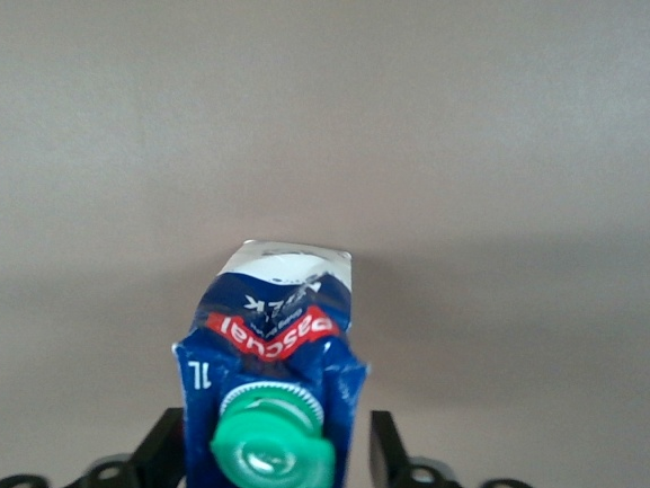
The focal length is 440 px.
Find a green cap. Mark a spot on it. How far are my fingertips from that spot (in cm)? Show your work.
Where the fingertips would meet: at (281, 431), depth ≈ 16.4 cm
Green cap: at (270, 451), depth ≈ 12.0 cm
Ahead = object depth − fingertip depth = 12.0 − 16.4 = -4.4 cm
Right of the fingertips ≈ 0.0 cm
Down from the fingertips ≈ -1.0 cm
Total distance = √(ahead² + right² + down²) = √((-4.4)² + 0.0² + (-1.0)²) = 4.5 cm
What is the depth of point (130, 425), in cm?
34.0
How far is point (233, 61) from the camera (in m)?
0.28
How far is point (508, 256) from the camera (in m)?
0.29
